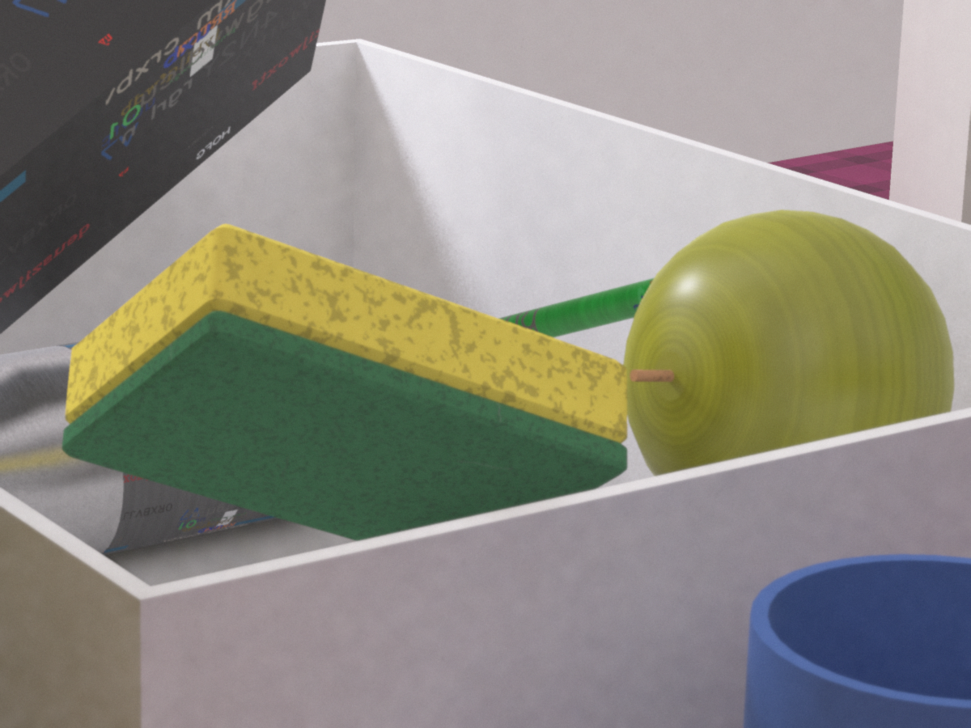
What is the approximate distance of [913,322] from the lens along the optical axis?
0.586 metres

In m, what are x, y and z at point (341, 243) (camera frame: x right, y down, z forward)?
(-0.049, -0.041, 0.938)

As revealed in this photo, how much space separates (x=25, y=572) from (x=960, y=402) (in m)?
0.305

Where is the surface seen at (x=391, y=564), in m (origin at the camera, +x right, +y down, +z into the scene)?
(-0.016, 0.034, 0.476)

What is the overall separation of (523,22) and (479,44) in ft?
0.232

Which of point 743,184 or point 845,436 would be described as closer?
point 845,436

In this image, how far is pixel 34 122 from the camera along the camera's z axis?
2.227ft

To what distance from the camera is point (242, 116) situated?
78.6 cm

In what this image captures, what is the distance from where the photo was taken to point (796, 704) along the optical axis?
45.6cm

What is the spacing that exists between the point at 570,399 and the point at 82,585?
0.443 ft

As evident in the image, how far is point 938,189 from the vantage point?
0.934 m

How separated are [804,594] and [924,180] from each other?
0.520 m

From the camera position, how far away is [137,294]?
0.554 m

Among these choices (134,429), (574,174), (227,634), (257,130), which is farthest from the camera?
(257,130)

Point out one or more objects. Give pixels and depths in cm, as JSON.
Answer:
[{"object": "sponge", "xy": [337, 395], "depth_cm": 54.0}]

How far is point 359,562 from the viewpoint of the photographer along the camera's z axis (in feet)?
1.549

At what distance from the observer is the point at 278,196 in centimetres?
91.8

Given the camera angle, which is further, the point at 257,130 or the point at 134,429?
the point at 257,130
